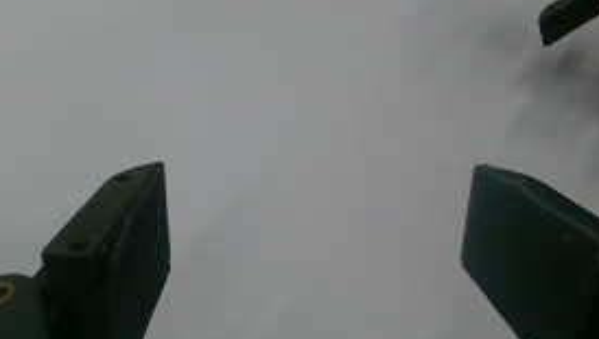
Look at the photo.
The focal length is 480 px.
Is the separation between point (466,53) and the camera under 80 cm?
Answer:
Yes.
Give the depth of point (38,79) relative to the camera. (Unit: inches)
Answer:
10 in.
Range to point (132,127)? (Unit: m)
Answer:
0.24 m.
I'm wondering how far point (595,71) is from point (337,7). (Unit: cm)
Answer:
19 cm.
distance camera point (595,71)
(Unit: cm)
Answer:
35 cm.
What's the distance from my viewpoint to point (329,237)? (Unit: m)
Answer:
0.22 m.
